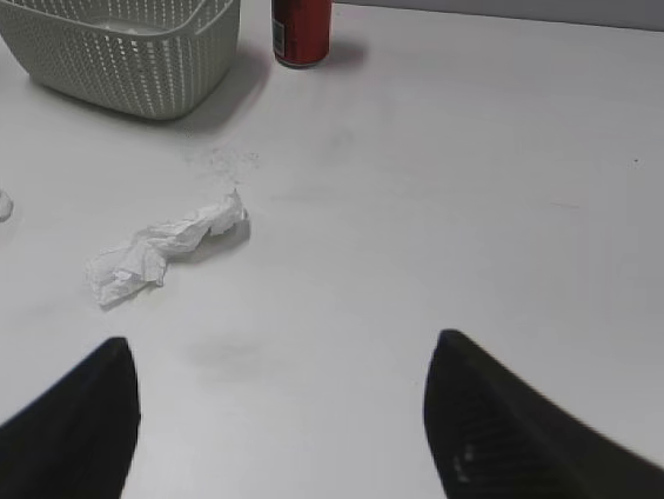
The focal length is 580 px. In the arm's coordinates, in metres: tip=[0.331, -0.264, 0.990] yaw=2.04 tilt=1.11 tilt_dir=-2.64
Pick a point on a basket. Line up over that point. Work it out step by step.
Basket: pixel (140, 58)
Where the gripper would land: below the picture
Offset right in the picture ≈ -0.112 m
Offset up in the picture ≈ 0.344 m
Picture right, in the arm's axes = (cos(yaw), sin(yaw)) = (cos(2.04), sin(2.04)) = (-0.452, 0.892)
Picture up, in the arm's axes = (-sin(yaw), cos(yaw)) = (-0.892, -0.452)
Move = offset right × picture right + offset up × picture up = -0.112 × (-0.452, 0.892) + 0.344 × (-0.892, -0.452) = (-0.256, -0.255) m
New position = tip + move = (0.331, -0.264) + (-0.256, -0.255) = (0.075, -0.519) m
Length of the move = √((-0.256)² + (-0.255)²) = 0.361 m
Already lined up (within 0.02 m)? 0.361 ≥ 0.02, so no
